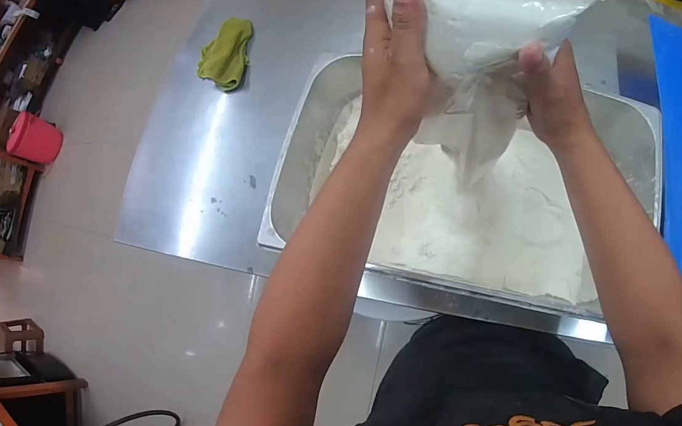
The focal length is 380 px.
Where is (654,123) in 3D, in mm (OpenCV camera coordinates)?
(422, -149, 391)

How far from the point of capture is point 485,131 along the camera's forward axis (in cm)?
31.7

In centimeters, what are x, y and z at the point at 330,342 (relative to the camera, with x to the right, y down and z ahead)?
(-1.1, 11.3, 32.4)

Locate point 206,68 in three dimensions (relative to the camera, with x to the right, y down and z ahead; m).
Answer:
(-0.324, -0.344, 0.819)

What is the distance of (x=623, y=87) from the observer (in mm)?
562

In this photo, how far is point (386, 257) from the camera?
2.004 ft

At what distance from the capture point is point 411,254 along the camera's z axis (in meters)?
0.591

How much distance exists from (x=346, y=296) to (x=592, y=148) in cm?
24.8

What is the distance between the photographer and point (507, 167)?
57.6 cm

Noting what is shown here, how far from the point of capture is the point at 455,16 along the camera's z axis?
0.229 m

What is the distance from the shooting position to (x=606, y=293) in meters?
0.278

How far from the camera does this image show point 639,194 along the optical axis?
16.44 inches

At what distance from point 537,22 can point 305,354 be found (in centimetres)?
30.2

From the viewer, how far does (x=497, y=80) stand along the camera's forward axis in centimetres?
27.2

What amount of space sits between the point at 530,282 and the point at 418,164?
25.9 cm
